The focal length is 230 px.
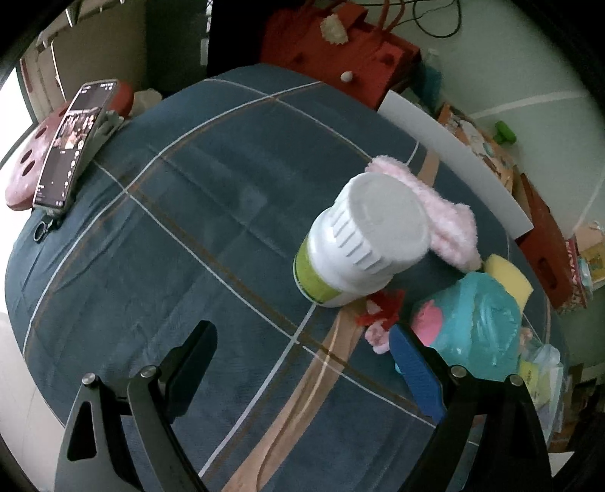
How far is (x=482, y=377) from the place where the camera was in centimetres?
9.7

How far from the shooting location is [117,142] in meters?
0.183

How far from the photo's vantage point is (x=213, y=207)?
18.5 centimetres

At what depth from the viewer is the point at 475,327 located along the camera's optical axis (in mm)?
109

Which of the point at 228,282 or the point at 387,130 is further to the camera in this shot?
the point at 387,130

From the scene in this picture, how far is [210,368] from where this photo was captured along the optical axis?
0.461ft

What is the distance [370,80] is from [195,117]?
0.317 m

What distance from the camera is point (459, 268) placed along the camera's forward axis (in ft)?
0.616

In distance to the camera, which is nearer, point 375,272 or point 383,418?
point 375,272

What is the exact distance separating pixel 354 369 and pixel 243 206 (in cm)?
16.1

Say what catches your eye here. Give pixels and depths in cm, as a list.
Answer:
- white bottle (359, 242): 9.3 cm

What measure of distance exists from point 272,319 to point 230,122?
0.724 feet

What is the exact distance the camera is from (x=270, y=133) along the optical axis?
23.2 centimetres

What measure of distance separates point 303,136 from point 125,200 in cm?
20.2

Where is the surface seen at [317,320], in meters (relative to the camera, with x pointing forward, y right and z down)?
(0.172, 0.012, 0.046)

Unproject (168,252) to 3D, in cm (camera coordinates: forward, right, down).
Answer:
(16.2, -10.4, -0.6)

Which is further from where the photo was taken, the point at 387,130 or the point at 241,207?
the point at 387,130

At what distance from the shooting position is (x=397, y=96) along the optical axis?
0.315 m
